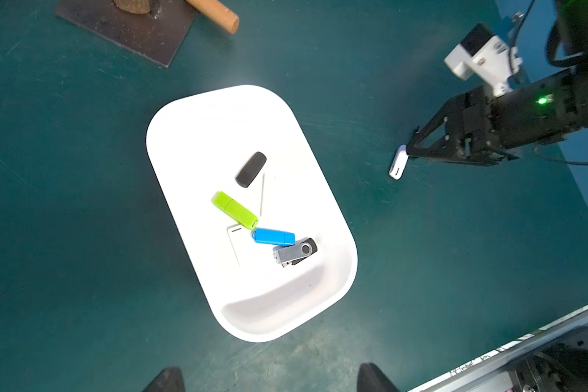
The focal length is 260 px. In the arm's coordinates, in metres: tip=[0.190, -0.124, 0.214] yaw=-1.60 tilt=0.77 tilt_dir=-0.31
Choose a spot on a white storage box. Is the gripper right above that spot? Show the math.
White storage box: at (219, 126)
Spot straight below the gripper: (231, 318)
Gap right in the picture ~ -0.018 m
Gap up in the picture ~ 0.206 m
Picture right, in the arm's axes = (cos(yaw), sin(yaw)) = (cos(-1.60), sin(-1.60)) = (-0.029, -1.000)
Picture up, in the arm's axes = (-sin(yaw), cos(yaw)) = (1.000, -0.029)
Move = gap right * picture right + gap up * picture up = -0.018 * (-0.029, -1.000) + 0.206 * (1.000, -0.029) = (0.207, 0.012) m
Goal = tip + move = (0.190, -0.124) + (0.207, 0.012) = (0.397, -0.112) m
Length of the move = sqrt(0.207**2 + 0.012**2) = 0.207 m
Lined up (within 0.02 m)? 0.207 >= 0.02, so no
